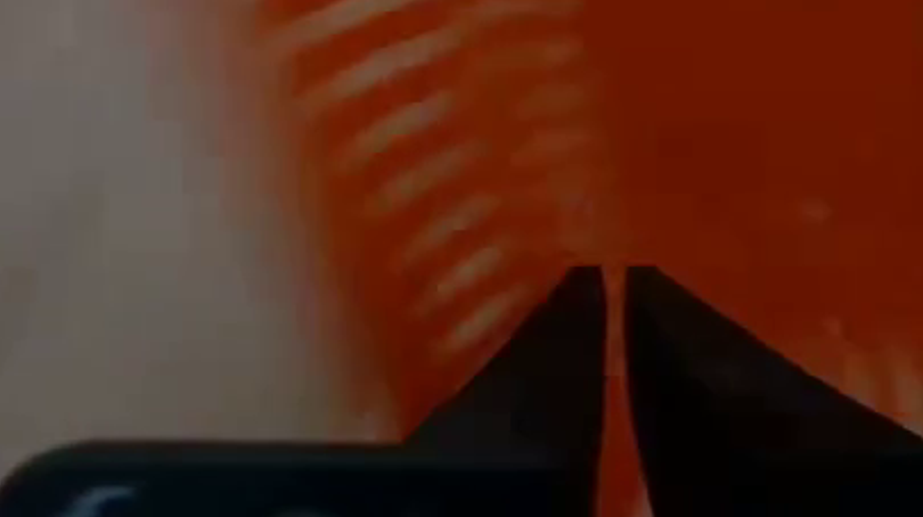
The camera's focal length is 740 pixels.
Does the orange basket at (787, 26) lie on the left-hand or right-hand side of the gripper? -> right
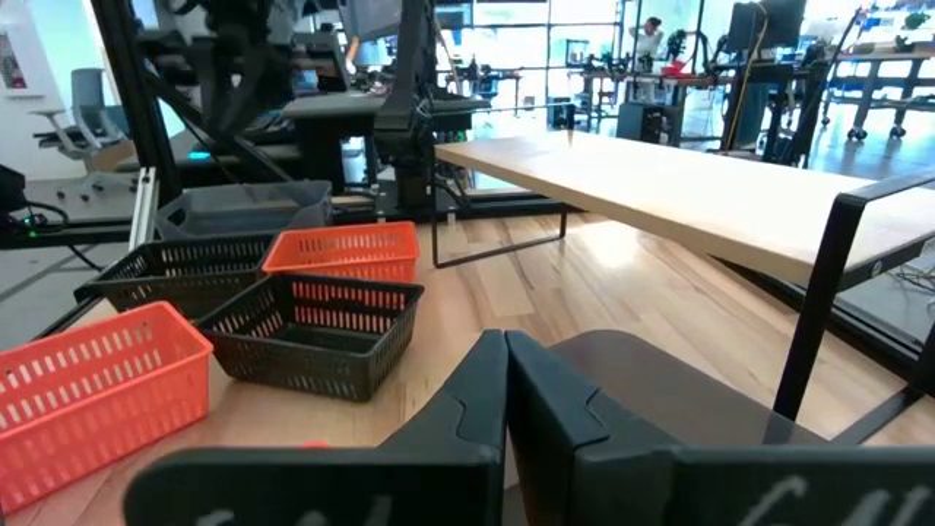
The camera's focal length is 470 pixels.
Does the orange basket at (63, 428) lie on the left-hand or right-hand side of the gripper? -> left
